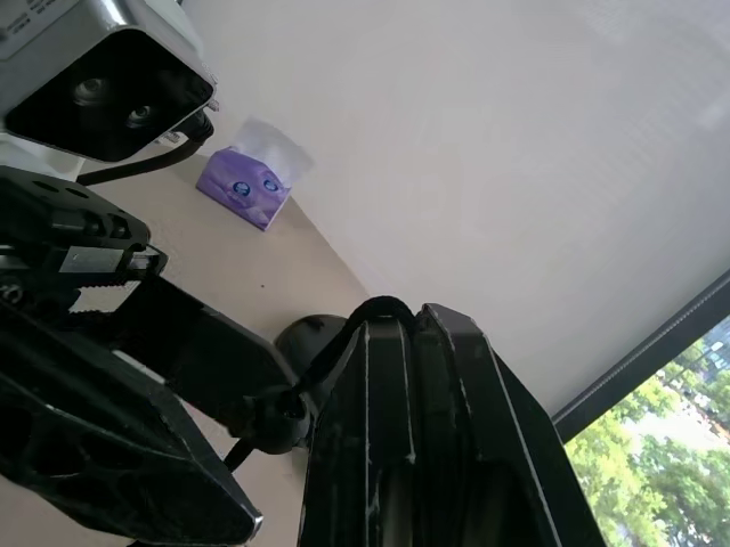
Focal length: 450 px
Work out how far point [431, 513] is from the camera's viewpoint. In centimeters, please. No need to be exact.
=> 6
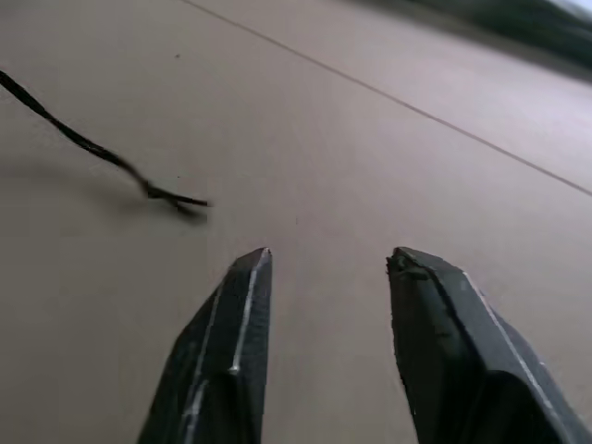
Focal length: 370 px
Work out how far point [196, 228] is from the camera's viewpoint. In centimeters, please. No need to be exact.
=> 16
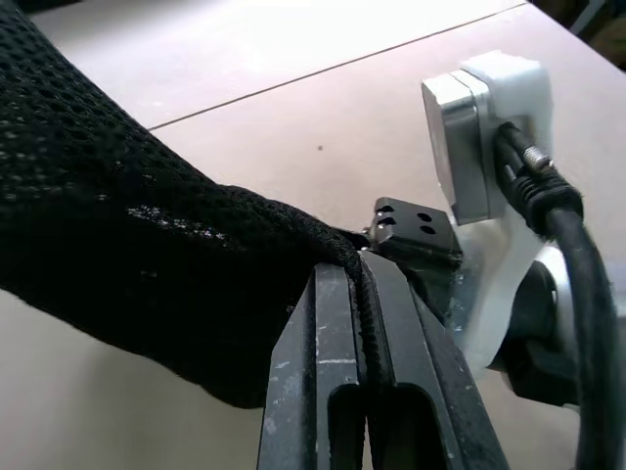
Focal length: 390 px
Work out how far point [124, 149] is from the camera's viewpoint. In centimeters, please. No need to be exact.
=> 10
